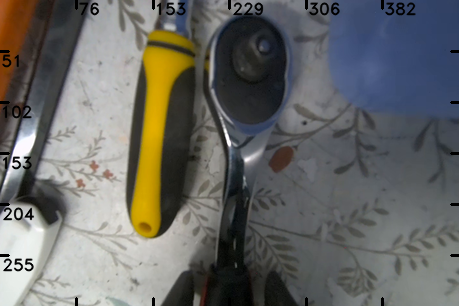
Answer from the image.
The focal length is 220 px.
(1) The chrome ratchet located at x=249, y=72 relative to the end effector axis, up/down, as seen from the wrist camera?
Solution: Moving 8.0 cm up aligns it.
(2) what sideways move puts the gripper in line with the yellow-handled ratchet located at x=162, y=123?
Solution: 2.1 cm left.
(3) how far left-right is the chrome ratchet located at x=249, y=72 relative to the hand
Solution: Best guess: 0.7 cm right.
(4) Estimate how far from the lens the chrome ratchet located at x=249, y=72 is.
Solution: That's 6.5 cm.
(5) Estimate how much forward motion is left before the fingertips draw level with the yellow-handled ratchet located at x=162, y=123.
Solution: 0.7 cm ahead.
